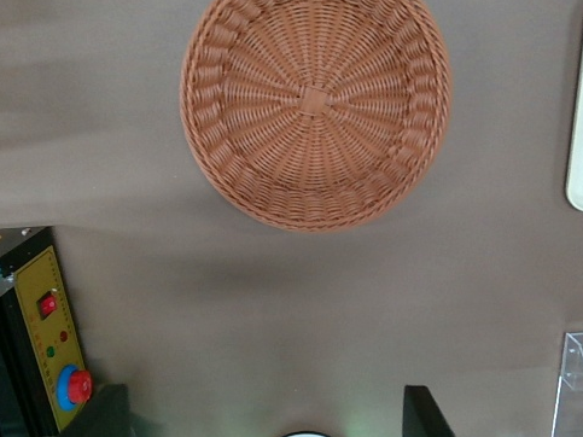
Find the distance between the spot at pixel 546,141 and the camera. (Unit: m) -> 0.580 metres.
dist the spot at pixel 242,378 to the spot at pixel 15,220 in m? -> 0.374 metres.
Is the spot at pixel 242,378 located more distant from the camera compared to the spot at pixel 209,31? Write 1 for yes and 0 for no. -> 1
